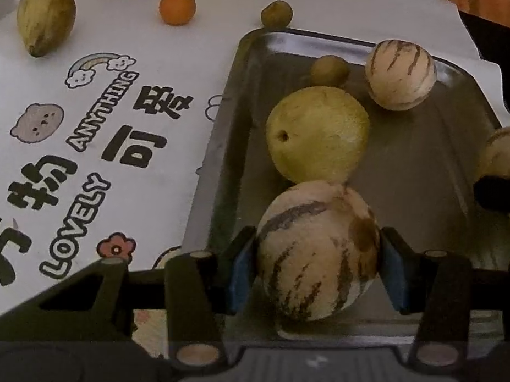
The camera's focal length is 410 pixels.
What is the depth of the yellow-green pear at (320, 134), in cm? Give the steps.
True size ≈ 5.2 cm
Endpoints: (265, 136), (368, 133)
Size in pixels = √((368 - 265)² + (136 - 133)²) = 103 px
Depth = focal length · true size / size in pixels = 410 · 5.2 / 103 = 20.7 cm
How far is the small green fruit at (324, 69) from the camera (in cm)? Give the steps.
True size ≈ 2.8 cm
Endpoints: (310, 69), (349, 71)
Size in pixels = √((349 - 310)² + (71 - 69)²) = 39 px
Depth = focal length · true size / size in pixels = 410 · 2.8 / 39 = 29.4 cm
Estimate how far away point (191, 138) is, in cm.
23.4
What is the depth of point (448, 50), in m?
0.423
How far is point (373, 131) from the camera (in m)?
0.277
